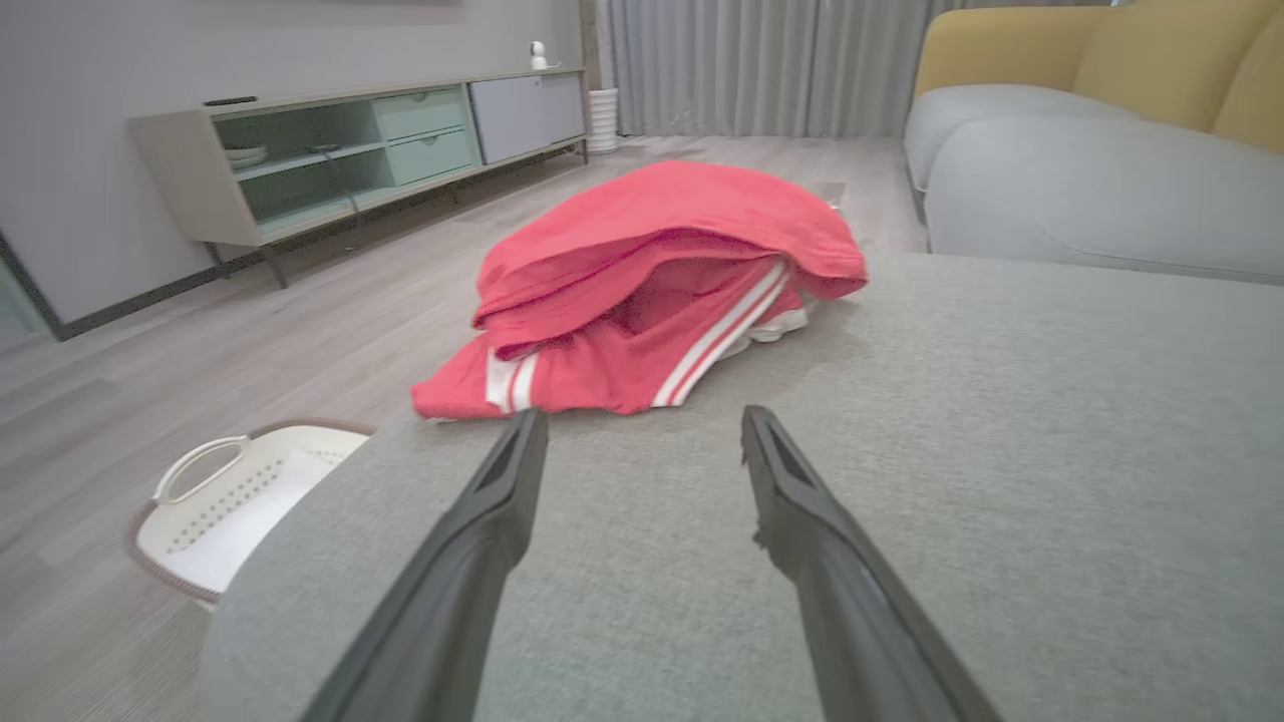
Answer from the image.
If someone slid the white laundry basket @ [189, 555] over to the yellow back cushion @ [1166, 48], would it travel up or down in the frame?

up

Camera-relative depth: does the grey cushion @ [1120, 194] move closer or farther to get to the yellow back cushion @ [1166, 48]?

farther

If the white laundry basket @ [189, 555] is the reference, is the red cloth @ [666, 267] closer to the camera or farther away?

closer

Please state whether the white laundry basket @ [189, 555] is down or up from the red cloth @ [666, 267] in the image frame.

down

